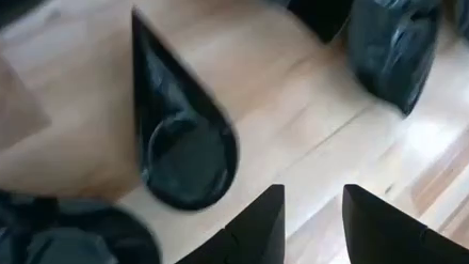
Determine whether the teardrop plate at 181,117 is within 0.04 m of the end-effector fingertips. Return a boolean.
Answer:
false
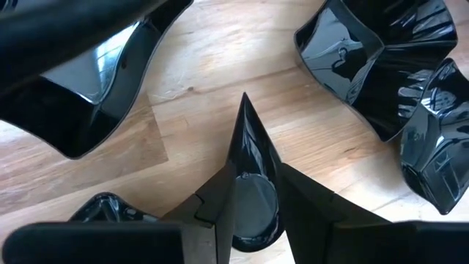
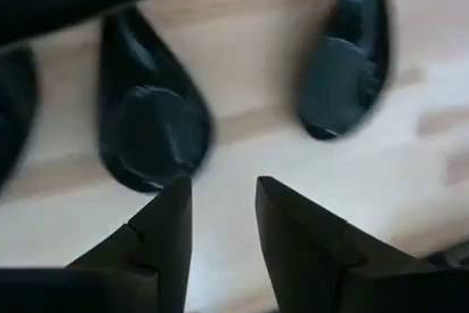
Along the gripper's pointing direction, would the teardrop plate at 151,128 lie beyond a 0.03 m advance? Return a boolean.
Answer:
true
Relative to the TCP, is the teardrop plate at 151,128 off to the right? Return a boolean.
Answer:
false
